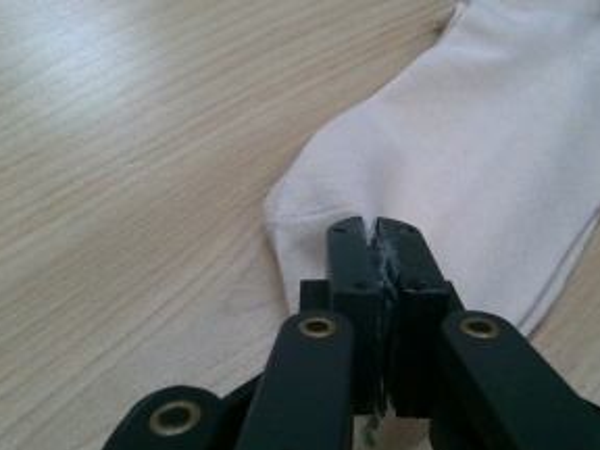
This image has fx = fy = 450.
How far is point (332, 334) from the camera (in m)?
0.073
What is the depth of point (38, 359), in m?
0.110
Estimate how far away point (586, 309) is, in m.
0.132
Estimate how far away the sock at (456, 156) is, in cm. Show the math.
Physical span ~ 8.5 cm
Opposite edges: (378, 92), (578, 256)
Span in pixels = sqrt((578 - 378)**2 + (256 - 92)**2) = 259 px
Depth = focal length * physical span / span in pixels = 450 * 8.5 / 259 = 14.8 cm
